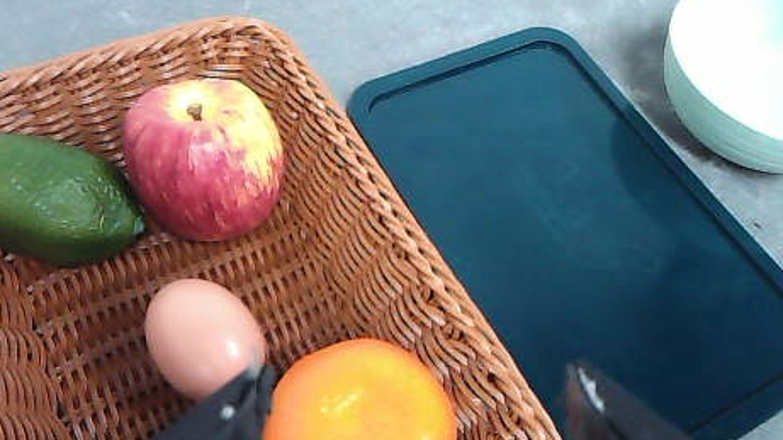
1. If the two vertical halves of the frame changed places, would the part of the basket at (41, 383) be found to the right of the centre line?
yes
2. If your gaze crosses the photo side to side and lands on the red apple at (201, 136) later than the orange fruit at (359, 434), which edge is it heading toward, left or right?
left
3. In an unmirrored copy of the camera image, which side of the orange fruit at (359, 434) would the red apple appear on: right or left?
left
